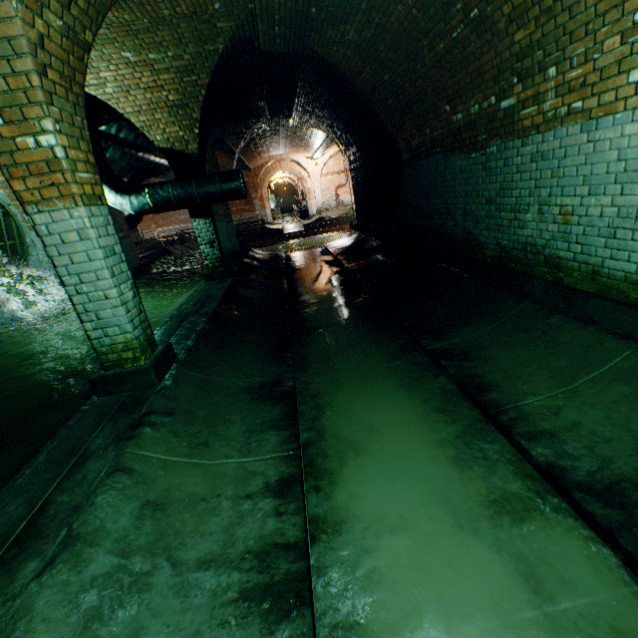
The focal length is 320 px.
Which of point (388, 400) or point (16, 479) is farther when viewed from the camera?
point (388, 400)

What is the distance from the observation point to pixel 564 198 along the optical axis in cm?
329

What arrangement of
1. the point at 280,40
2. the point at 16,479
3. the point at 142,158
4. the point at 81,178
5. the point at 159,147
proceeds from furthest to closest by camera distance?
the point at 142,158 > the point at 159,147 > the point at 280,40 > the point at 81,178 > the point at 16,479

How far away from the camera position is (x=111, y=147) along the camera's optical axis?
842cm

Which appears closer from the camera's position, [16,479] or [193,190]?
[16,479]

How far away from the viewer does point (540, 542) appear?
1.84 metres

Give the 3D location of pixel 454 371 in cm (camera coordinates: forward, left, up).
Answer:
(334, -142, -55)

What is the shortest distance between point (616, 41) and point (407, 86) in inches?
153

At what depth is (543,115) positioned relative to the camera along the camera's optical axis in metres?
3.32

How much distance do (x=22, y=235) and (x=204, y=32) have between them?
20.9 feet

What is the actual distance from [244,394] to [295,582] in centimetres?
197

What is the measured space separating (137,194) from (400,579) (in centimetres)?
776

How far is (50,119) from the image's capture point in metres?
2.47

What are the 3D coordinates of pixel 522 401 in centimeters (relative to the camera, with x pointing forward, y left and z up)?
(274, -175, -71)

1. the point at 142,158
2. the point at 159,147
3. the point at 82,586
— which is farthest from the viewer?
the point at 142,158

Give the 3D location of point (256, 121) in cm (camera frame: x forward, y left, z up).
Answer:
(1180, 231, 732)

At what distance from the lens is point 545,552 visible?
179cm

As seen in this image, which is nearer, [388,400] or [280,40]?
[388,400]

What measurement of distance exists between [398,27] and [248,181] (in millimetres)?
22047

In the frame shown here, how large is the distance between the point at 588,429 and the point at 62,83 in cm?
492

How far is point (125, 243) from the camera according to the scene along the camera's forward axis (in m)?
12.0

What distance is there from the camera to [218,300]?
20.1 feet

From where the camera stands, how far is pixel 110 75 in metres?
5.56
